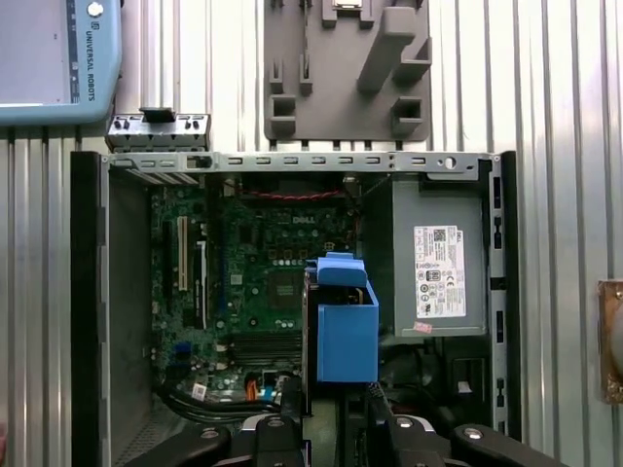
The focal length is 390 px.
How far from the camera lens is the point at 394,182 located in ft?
1.069

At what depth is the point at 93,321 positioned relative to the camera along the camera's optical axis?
29.7cm

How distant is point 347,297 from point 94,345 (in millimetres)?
252

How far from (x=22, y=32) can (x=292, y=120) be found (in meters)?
0.331

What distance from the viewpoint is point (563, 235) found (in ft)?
1.623

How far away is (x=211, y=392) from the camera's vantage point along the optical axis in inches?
17.72

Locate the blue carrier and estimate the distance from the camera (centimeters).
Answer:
(348,341), 12.6 centimeters

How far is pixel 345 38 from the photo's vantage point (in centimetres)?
47.9

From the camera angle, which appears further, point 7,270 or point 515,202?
point 7,270

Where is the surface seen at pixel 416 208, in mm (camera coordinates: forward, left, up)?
(326, -89, 25)

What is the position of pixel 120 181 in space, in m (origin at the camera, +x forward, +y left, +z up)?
(0.355, 0.178, 0.052)

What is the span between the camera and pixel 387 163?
31.0cm

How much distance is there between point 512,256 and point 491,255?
16mm

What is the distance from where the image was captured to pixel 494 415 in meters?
0.318

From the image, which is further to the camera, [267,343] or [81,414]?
[267,343]

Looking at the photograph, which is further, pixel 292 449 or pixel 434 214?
pixel 434 214

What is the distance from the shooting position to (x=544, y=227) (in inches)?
19.45

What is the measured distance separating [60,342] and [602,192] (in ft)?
2.332

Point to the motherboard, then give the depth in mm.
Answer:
[254,244], 458 mm
